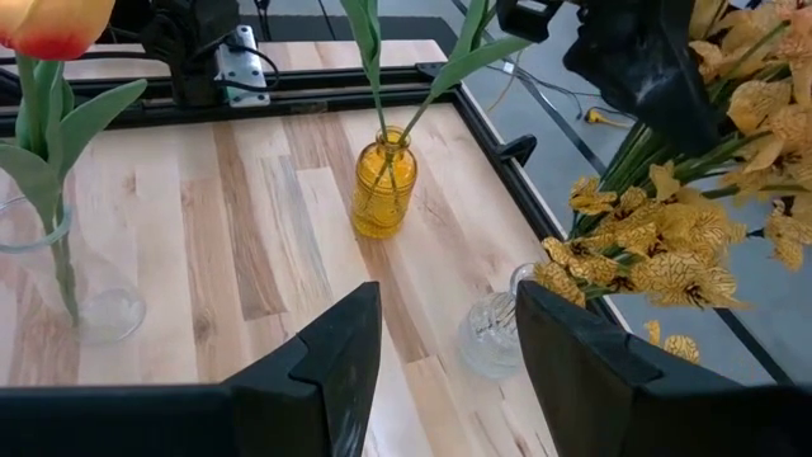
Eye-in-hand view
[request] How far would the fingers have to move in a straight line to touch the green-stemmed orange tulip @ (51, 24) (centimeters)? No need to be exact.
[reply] Around 17 cm
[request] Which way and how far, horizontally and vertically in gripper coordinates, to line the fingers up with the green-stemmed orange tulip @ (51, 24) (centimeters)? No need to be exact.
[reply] 14 cm left, 7 cm up
